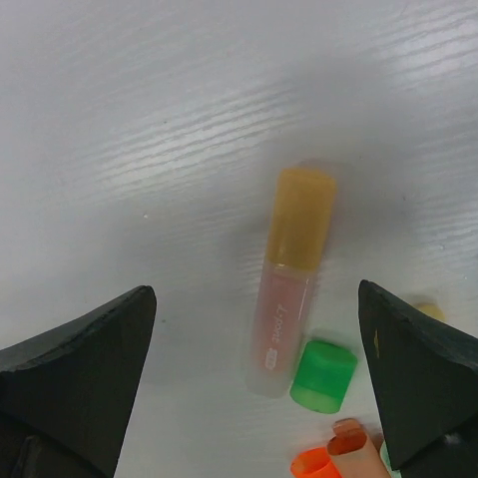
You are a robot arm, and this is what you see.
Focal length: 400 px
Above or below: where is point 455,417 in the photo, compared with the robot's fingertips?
Point 455,417 appears below the robot's fingertips in the photo.
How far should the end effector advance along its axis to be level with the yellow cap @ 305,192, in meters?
Looks like 0.033 meters.
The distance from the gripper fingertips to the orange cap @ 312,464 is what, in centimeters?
Something like 12.8 centimeters.
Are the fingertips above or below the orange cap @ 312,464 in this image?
The fingertips appear above the orange cap @ 312,464 in the image.
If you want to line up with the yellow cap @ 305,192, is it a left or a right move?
Right!
